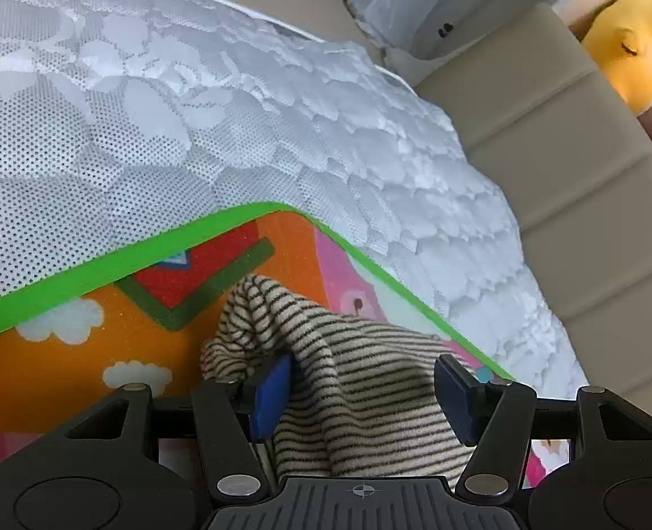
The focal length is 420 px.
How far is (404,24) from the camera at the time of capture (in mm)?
1264

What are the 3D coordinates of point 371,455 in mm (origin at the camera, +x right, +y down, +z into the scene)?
(13, 58, 119)

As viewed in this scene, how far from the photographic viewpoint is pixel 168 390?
0.506 feet

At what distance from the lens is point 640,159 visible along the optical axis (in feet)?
1.922

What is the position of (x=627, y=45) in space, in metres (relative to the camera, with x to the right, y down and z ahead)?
(0.607, -0.457, 0.610)

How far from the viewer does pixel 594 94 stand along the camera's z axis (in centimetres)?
61.4

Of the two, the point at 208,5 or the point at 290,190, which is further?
the point at 208,5

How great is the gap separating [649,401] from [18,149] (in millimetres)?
946

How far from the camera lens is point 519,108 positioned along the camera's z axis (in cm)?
69.6

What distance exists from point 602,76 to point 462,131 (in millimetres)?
314

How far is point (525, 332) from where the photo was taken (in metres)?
0.520

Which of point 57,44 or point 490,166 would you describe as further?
point 490,166

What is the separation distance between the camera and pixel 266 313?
148mm

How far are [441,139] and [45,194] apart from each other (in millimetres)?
611

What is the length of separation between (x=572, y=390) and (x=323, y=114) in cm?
56.7

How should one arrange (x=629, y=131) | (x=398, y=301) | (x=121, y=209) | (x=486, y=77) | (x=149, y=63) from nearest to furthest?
(x=121, y=209)
(x=149, y=63)
(x=398, y=301)
(x=629, y=131)
(x=486, y=77)

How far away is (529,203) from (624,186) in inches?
7.46

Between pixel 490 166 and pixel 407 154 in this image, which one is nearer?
pixel 407 154

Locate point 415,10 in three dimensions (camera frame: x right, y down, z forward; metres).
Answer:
(0.291, -0.874, 1.229)

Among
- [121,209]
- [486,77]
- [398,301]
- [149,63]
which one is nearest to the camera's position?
[121,209]

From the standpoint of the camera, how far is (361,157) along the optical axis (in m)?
0.408

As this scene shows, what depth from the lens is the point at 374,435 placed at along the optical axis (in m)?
0.125

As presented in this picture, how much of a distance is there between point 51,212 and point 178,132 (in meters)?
0.104
